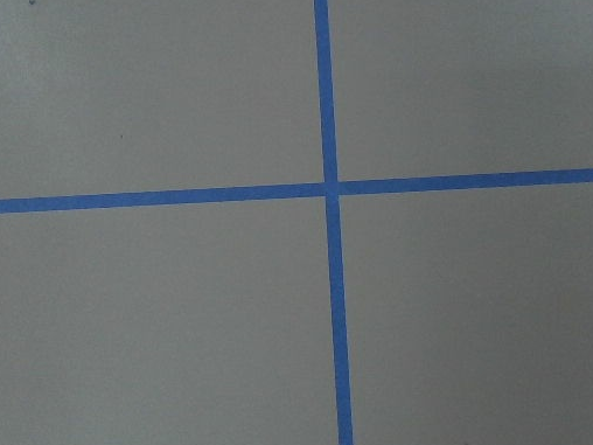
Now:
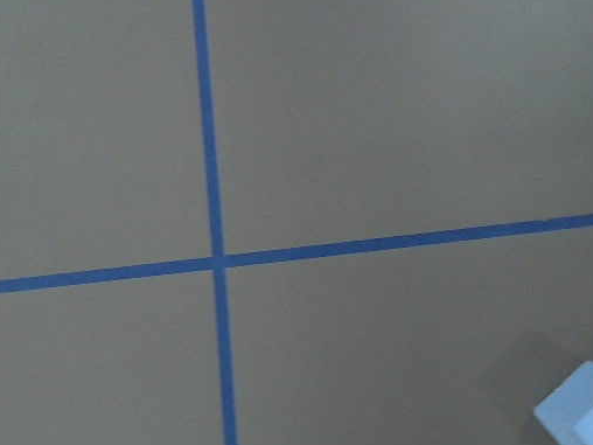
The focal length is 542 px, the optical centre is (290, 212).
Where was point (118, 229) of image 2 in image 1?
[224, 146]
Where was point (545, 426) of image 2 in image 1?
out of view
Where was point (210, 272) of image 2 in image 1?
[323, 199]
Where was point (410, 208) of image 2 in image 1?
[546, 140]
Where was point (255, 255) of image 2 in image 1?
[371, 183]
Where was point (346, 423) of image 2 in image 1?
[461, 367]
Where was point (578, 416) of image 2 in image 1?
out of view
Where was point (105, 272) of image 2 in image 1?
[209, 192]
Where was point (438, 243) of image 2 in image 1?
[574, 181]
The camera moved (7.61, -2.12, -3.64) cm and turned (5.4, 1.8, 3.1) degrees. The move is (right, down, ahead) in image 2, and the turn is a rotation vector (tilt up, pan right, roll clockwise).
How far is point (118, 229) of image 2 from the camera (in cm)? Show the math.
In image 1: (224, 146)
Lens distortion: small
Corrected for the turn = (224, 146) rotated by (-5.4, -1.8, -3.1) degrees = (205, 201)
Parallax in x = 205 − 118 = 87 px
Pixels from centre = 205 − 290 = -85 px
Depth = (focal length × move right − pixels from centre × move ahead) ÷ parallax = (542 × 7.61 − (-85) × (-3.64)) ÷ 87 = (4124.62 − 309.4) ÷ 87 = 3815.22 ÷ 87 = 43.9 cm
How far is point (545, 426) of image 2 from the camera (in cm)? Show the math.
In image 1: out of view, so can't triangulate
Estimated depth ≈ 41.3 cm
